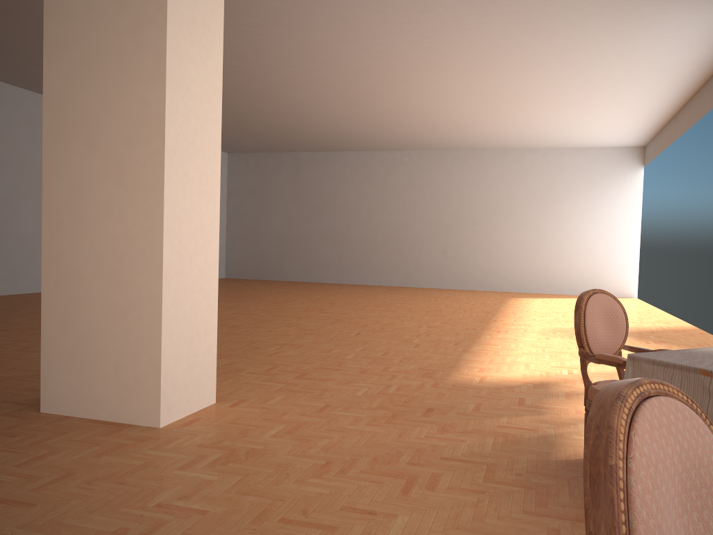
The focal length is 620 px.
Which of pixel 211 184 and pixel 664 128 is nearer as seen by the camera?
pixel 211 184

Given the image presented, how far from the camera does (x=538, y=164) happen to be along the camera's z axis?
17.0 metres

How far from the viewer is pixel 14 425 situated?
3667 mm

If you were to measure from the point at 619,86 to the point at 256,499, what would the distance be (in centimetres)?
1016

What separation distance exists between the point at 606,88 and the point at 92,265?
9.64 meters

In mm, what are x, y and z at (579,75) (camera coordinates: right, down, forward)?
(3601, -3216, 9962)

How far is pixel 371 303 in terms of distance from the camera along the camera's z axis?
41.0ft

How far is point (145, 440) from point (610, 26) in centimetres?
736

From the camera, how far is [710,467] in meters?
0.96

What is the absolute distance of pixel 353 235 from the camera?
733 inches

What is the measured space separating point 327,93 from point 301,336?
5.82m

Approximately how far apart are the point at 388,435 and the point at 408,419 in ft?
1.33

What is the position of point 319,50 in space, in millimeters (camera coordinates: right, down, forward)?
(-549, -3306, 9097)

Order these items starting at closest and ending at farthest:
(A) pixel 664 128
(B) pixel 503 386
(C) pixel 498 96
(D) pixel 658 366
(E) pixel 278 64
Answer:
(D) pixel 658 366, (B) pixel 503 386, (E) pixel 278 64, (C) pixel 498 96, (A) pixel 664 128

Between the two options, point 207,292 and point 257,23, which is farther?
point 257,23

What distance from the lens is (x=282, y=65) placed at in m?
9.93

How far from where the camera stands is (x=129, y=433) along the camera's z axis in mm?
3590

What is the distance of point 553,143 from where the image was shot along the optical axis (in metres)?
16.3

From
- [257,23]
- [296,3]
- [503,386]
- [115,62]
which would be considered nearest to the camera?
[115,62]

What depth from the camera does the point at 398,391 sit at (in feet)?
16.0

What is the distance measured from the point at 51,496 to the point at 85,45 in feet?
8.61

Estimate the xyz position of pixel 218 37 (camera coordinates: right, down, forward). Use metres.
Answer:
(-0.93, -1.61, 4.17)
